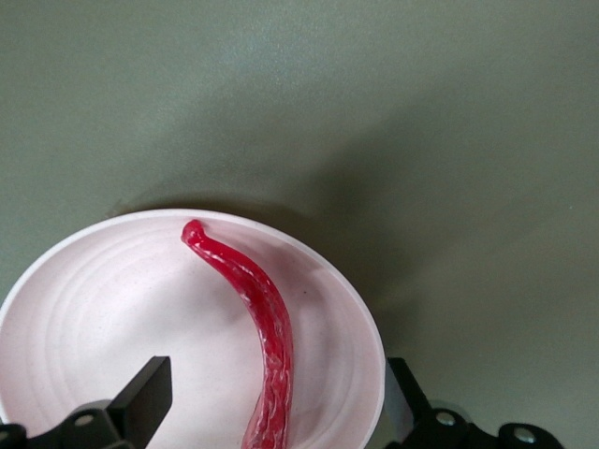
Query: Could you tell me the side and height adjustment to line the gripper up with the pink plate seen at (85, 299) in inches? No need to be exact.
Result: left by 4; up by 1
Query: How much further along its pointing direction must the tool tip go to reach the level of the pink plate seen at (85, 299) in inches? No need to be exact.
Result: 1
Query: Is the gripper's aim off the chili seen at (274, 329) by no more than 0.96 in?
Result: Yes.
